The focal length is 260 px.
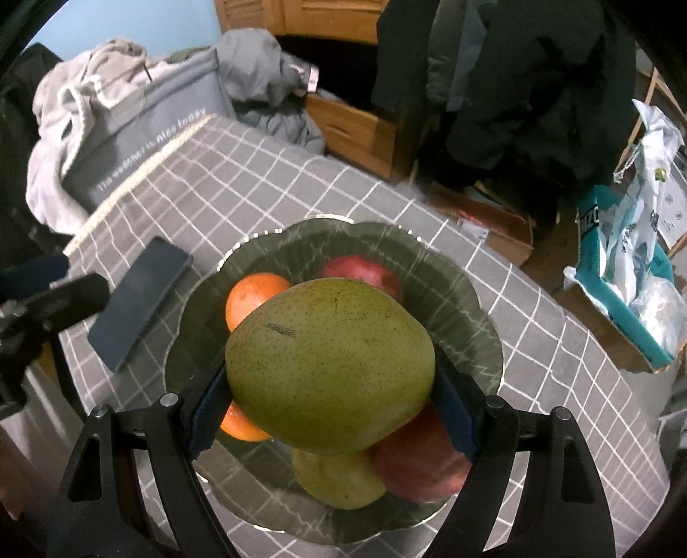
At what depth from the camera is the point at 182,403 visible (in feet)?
0.223

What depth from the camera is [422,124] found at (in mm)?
598

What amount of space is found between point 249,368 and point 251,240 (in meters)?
0.153

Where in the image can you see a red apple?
(422, 465)

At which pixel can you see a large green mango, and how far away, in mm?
[330, 365], 74 mm

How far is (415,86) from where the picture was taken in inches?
14.16

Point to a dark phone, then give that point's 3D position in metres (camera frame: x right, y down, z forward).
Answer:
[139, 302], at (-0.209, 0.027, 0.232)

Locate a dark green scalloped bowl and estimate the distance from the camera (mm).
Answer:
(463, 283), 194 mm

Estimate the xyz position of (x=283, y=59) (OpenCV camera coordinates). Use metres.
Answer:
(-0.145, -0.650, 0.579)

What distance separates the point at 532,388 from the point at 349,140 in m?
0.739

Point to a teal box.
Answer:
[622,313]

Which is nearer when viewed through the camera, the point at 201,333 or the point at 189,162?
the point at 201,333

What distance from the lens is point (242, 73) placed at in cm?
46.8

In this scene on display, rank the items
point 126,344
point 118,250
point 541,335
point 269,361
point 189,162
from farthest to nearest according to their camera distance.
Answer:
point 189,162 → point 118,250 → point 126,344 → point 541,335 → point 269,361

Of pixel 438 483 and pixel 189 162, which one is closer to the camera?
pixel 438 483

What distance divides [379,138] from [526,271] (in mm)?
493

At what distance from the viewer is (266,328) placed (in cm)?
8.1

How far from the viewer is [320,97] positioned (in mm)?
663

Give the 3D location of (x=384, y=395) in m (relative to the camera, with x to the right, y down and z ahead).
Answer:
(0.016, 0.036, 0.075)

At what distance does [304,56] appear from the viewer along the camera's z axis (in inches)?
24.83

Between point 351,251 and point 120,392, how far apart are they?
28.0cm

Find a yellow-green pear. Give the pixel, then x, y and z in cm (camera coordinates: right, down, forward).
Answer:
[339,476], at (0.4, 11.0, 11.7)

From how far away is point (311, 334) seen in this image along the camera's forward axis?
0.252ft
